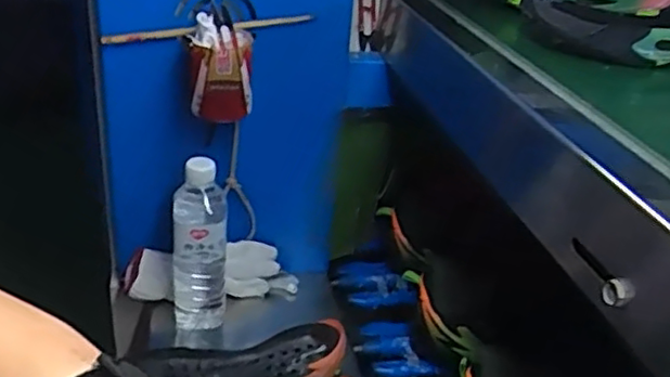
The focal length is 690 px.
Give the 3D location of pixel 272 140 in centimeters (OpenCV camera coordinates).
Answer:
(-8.2, -6.4, 90.5)

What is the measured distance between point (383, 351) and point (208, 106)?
0.375 metres

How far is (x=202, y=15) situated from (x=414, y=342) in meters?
0.471

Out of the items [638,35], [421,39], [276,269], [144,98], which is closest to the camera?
[638,35]

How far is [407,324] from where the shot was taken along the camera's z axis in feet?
2.992

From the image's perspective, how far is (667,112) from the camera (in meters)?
0.668

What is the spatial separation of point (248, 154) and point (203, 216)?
174mm

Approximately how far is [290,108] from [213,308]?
266mm

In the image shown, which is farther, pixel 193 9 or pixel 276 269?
pixel 276 269

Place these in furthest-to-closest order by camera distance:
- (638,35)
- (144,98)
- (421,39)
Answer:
(144,98) > (421,39) > (638,35)

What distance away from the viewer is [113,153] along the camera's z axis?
0.838 meters

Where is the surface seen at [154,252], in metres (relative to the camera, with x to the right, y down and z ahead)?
(-0.228, 0.082, 0.868)

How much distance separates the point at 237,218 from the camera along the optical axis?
872 mm

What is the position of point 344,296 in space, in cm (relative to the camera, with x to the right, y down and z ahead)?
(1.3, 15.1, 96.1)

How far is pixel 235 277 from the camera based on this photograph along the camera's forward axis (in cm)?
87.6

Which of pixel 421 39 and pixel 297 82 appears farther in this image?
pixel 297 82

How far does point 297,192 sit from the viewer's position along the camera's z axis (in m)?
0.937

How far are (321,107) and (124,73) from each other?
0.239m

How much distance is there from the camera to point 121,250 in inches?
34.66

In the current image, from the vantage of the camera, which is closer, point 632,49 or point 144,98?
point 632,49

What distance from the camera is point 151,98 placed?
2.652 ft

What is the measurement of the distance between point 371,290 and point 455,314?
18.9 cm

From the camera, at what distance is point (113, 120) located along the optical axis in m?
0.824
